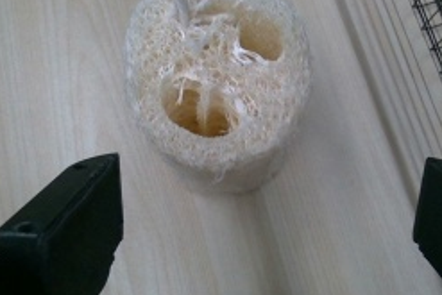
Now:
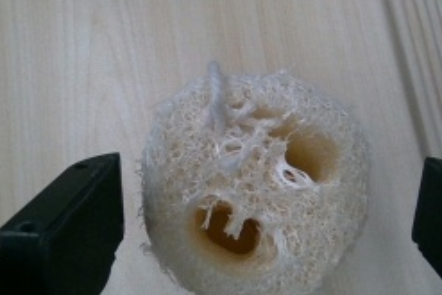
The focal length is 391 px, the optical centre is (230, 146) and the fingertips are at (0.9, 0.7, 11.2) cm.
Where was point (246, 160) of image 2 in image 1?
[207, 43]
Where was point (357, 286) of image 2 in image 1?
[322, 196]
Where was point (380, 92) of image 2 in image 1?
[326, 30]
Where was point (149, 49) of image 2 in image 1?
[121, 12]
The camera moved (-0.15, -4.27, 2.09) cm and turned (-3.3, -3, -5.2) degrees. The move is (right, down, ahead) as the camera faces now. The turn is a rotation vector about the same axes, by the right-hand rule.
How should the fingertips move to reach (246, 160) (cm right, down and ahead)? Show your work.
In image 1: (207, 43)
Lens distortion: small
With the camera's turn undone = (207, 43) rotated by (3.3, 3, 5.2) degrees = (238, 18)
Shift in y = 18 − 160 = -142 px
Pixels from centre = 18 − 146 = -128 px
Depth = (focal length × move down − pixels from centre × move ahead) ÷ shift = (391 × (-4.27) − (-128) × 2.09) ÷ (-142) = (-1669.57 − (-267.52)) ÷ (-142) = -1402.05 ÷ (-142) = 9.9 cm
Right of the camera = (x − centre x) × depth ÷ focal length = (246 − 230) × 9.9 ÷ 391 = 0.4 cm
Down from the camera = (y − centre y) × depth ÷ focal length = (160 − 146) × 9.9 ÷ 391 = 0.4 cm
Offset = (right, down, depth) − fingertips = (0.4, 0.4, 9.9) − (0.9, 0.7, 11.2) = (-0.5, -0.3, -1.3) cm
Between the fingers? yes
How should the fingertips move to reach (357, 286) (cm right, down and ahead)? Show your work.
In image 1: (322, 196)
Lens distortion: small
With the camera's turn undone = (322, 196) rotated by (3.3, 3, 5.2) degrees = (339, 183)
Shift in y = 183 − 286 = -103 px
Pixels from centre = 183 − 146 = 37 px
Depth = (focal length × move down − pixels from centre × move ahead) ÷ shift = (391 × (-4.27) − 37 × 2.09) ÷ (-103) = (-1669.57 − 77.33) ÷ (-103) = -1746.9 ÷ (-103) = 17.0 cm
Right of the camera = (x − centre x) × depth ÷ focal length = (357 − 230) × 17.0 ÷ 391 = 5.5 cm
Down from the camera = (y − centre y) × depth ÷ focal length = (286 − 146) × 17.0 ÷ 391 = 6.1 cm
Offset = (right, down, depth) − fingertips = (5.5, 6.1, 17.0) − (0.9, 0.7, 11.2) = (4.6, 5.4, 5.8) cm
Between the fingers? no
